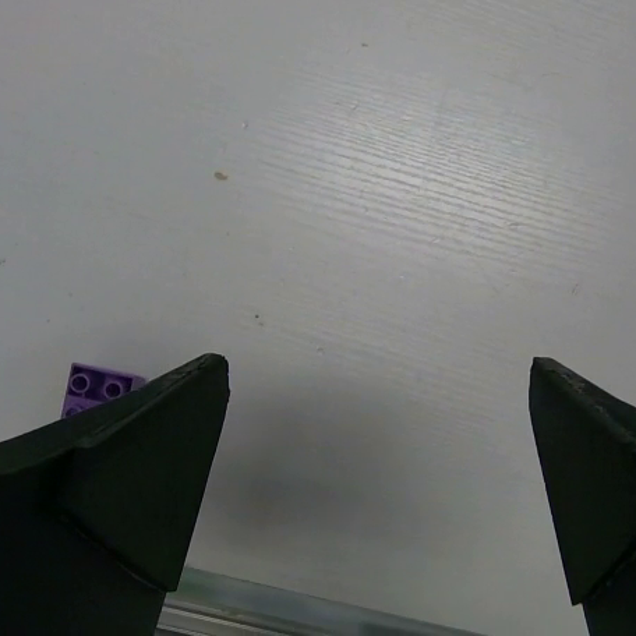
Operator: How deep is the purple brick at (96,385) relative to the fingertips, in the gripper's pointing direction? Round it.
Robot: about 2 inches
Operator: Tell me the sideways offset of the purple brick at (96,385) relative to the end effector. Round it.
Robot: left 6 inches
